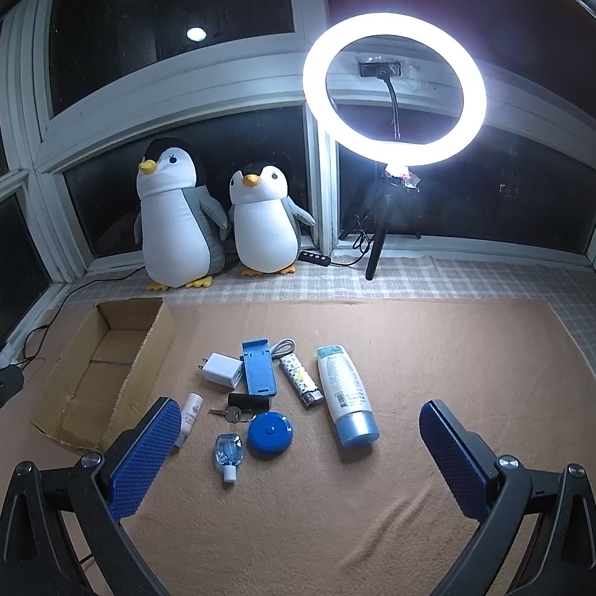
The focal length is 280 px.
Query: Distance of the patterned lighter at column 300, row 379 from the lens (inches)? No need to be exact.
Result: 14 in
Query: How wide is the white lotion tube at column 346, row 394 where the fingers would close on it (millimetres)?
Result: 46 mm
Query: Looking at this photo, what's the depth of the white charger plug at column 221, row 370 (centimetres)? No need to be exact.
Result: 35 cm
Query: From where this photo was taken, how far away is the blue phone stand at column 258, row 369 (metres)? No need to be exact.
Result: 0.36 m
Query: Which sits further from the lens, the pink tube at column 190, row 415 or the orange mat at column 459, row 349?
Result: the orange mat
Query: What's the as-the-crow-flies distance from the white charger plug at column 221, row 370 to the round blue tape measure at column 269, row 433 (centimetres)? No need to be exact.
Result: 11 cm
